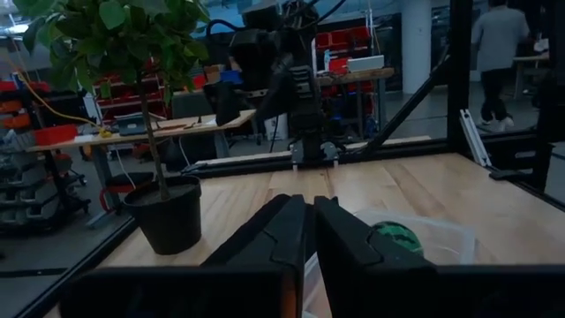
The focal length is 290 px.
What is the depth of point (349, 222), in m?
0.080
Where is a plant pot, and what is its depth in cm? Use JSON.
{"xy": [165, 212], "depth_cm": 44.1}
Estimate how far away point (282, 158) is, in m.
0.814
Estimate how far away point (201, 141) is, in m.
2.617
